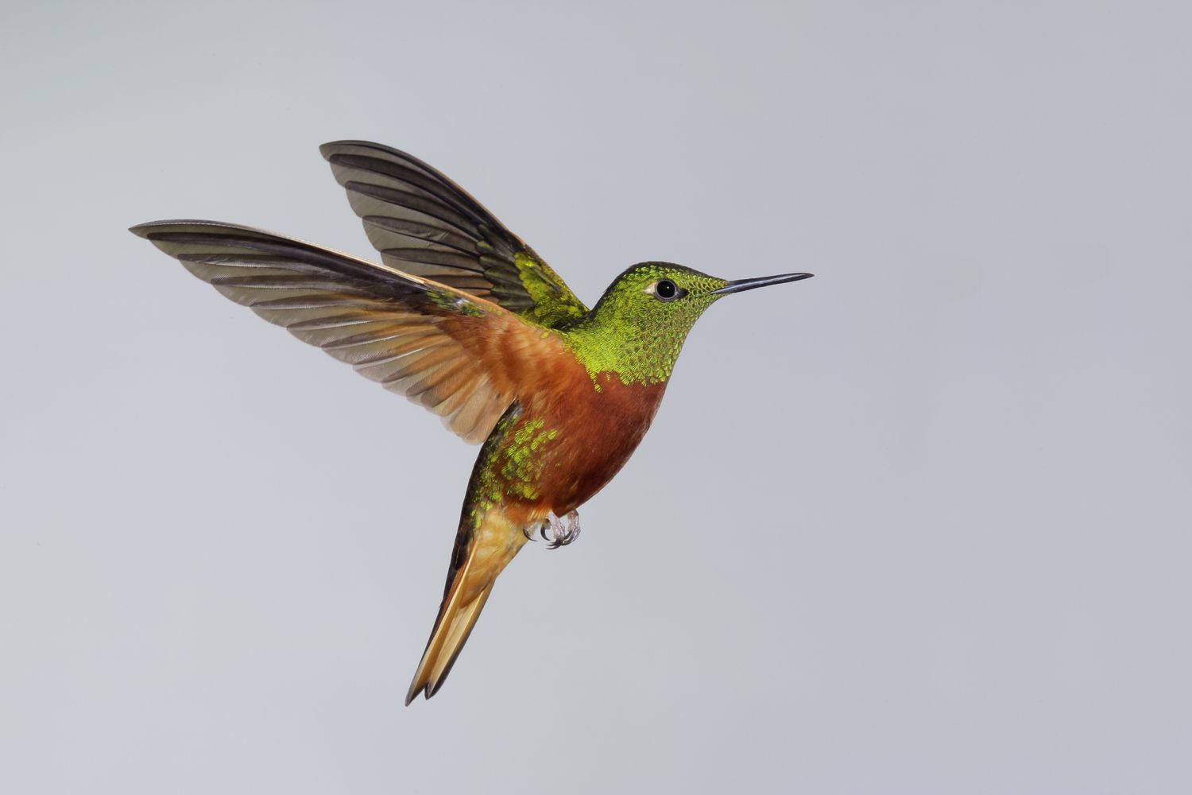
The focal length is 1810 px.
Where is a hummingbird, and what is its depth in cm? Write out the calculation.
Pixel: (469, 350)
Edges: (154, 222), (621, 465)
Size in pixels = √((621 − 154)² + (465 − 222)²) = 526 px
Physical size ≈ 9.8 cm
Distance = focal length × physical size / size in pixels = 1810 × 9.8 / 526 = 33.7 cm
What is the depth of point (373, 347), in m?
0.328
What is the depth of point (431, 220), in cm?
36.0
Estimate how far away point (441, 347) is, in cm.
33.3
